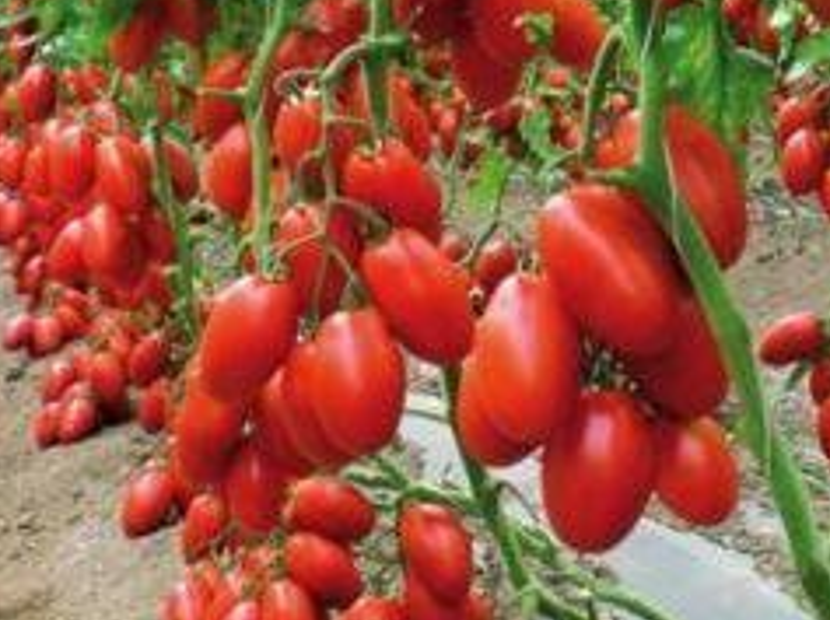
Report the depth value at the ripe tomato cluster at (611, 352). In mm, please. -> Close to 1072 mm.
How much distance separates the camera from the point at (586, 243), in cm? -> Roughly 101.6 cm from the viewpoint.
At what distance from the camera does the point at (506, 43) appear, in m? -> 1.244 m or so.
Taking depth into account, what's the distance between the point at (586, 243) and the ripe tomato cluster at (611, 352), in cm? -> 7.1 cm or so.
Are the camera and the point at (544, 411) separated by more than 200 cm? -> no
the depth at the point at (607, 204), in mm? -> The point at (607, 204) sits about 1027 mm away.
